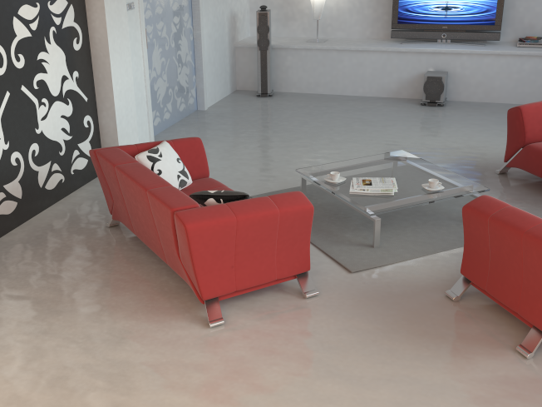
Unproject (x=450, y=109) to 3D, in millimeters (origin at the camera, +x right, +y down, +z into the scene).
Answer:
(2185, -1144, 9295)

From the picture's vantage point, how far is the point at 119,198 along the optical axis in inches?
214

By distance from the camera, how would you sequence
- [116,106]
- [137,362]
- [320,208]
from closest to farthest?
[137,362] → [320,208] → [116,106]

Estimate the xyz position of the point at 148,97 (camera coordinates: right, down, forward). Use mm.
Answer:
(-1337, -1149, 8028)

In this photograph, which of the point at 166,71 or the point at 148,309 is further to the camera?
the point at 166,71

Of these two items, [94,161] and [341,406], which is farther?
[94,161]

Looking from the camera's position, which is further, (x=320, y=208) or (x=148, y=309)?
(x=320, y=208)

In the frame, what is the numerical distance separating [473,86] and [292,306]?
18.8 feet

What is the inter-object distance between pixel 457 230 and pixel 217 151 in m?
2.97

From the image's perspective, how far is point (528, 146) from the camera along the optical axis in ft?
21.8

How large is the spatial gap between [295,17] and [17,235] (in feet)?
19.6

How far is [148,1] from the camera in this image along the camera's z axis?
805cm

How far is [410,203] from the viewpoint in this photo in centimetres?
564

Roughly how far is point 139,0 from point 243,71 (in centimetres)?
299

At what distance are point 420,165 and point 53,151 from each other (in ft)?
10.5

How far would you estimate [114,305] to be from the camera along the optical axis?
15.8 ft

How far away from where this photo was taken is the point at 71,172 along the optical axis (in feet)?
22.2

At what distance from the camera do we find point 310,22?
10.5m

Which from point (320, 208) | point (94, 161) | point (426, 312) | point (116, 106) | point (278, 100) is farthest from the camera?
point (278, 100)

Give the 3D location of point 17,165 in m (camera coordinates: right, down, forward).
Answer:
(-2.10, -0.32, 6.00)

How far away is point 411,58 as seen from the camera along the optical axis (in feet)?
31.7

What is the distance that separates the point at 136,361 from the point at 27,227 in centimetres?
236

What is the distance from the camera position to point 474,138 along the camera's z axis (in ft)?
26.7
